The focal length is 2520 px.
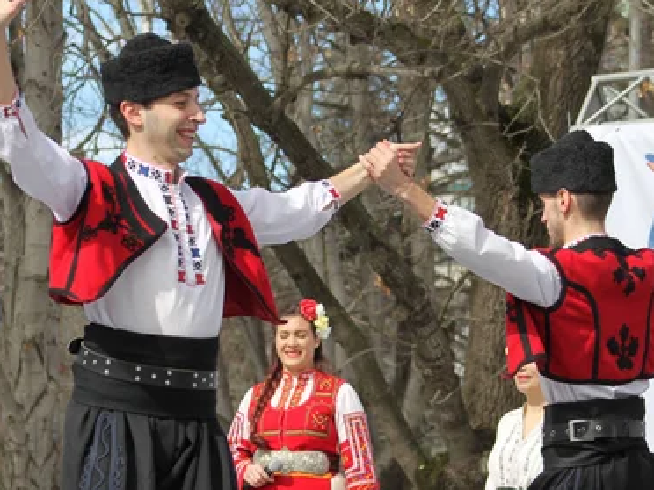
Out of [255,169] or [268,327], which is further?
[268,327]

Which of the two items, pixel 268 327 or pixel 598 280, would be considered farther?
pixel 268 327

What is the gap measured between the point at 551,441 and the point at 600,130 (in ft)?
15.9

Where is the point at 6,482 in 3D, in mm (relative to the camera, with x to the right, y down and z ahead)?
(-2132, 1577, 16781)

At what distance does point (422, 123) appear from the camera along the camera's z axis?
18.4 m

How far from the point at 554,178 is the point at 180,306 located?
155 centimetres

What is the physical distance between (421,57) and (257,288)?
7.83 m

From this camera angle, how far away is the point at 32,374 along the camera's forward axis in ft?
53.7

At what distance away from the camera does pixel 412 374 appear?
911 inches

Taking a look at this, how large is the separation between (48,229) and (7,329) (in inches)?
33.7

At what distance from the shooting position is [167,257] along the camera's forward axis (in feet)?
20.8

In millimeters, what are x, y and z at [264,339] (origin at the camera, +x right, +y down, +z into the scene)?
(-554, 843, 22417)

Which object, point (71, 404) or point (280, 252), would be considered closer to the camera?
point (71, 404)

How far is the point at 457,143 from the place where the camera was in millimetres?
21110

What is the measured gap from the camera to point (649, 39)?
22.6m

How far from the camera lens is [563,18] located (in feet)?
49.6

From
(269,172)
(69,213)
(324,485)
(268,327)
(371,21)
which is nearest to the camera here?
(69,213)

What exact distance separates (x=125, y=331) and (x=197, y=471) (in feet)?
1.29

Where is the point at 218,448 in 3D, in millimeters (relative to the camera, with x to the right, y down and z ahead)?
(-271, 512, 6336)

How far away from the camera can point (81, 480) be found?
243 inches

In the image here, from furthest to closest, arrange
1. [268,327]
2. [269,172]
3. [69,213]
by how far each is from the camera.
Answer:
[268,327]
[269,172]
[69,213]

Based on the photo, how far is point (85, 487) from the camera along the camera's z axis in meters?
6.16

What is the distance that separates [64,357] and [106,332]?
11.1 m
